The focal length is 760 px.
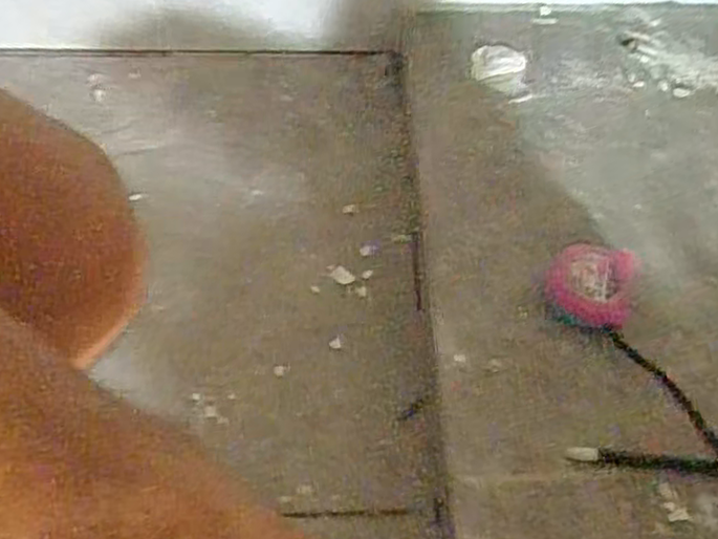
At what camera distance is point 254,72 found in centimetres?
84.3

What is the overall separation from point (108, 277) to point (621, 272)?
1.352ft

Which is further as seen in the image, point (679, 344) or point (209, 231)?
point (209, 231)

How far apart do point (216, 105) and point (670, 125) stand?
1.517 ft

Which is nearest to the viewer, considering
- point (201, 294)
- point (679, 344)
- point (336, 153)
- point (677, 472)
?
point (677, 472)

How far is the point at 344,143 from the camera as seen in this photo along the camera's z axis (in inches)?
31.38

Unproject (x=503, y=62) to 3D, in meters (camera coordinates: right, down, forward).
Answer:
(0.147, -0.210, 0.774)

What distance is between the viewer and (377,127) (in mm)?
798

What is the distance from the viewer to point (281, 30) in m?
0.842

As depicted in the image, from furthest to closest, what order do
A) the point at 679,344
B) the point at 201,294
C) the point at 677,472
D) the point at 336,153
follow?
the point at 336,153, the point at 201,294, the point at 679,344, the point at 677,472

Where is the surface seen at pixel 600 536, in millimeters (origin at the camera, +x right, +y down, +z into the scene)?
(169, 187, 536)

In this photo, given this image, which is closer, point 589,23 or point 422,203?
point 422,203

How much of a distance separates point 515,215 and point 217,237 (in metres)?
0.290

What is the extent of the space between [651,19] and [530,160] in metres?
0.261

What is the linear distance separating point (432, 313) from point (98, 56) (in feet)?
1.598

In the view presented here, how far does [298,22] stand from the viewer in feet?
2.747

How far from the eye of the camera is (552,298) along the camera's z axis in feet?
2.003

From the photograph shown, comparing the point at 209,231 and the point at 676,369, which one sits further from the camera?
the point at 209,231

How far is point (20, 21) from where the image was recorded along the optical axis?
0.806 meters

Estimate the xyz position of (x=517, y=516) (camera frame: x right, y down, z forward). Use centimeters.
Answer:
(11.2, 17.4, 53.8)

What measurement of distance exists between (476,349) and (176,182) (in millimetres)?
361

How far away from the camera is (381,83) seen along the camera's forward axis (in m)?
0.825

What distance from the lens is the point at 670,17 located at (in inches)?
32.58
